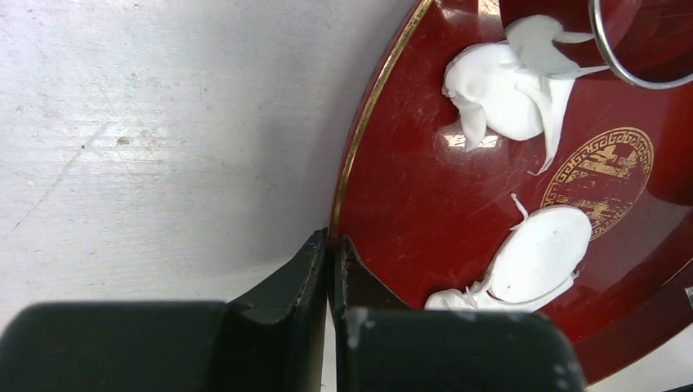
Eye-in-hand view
- Would you say the spot at (x=41, y=33) sits under 23 cm away from the camera? (yes/no)
= yes
- Compared with the plate at (x=409, y=189), is the wrapper at (x=543, y=254) closer to the camera? (yes/no)
= no
- please estimate depth for the spot at (x=250, y=272)
(Unit: centimetres) Digits only.
= 15.4
- The spot at (x=157, y=120) — depth? (Unit: centimetres) Digits only.
= 11.4
- How far is the spot at (x=41, y=33) away from the plate at (x=409, y=189)? (Unit: centimetres) Digits only.
= 12.8
- Depth of the spot at (x=191, y=248) minus depth of the spot at (x=292, y=318)? (Unit: centimetres) Digits only.
= 7.9
- please estimate depth for the spot at (x=25, y=207)
(Unit: centimetres) Digits only.
= 11.6
- What is the direct line distance between the wrapper at (x=543, y=254) and the spot at (x=250, y=272)? (Unit: centimetres) Digits only.
= 15.3
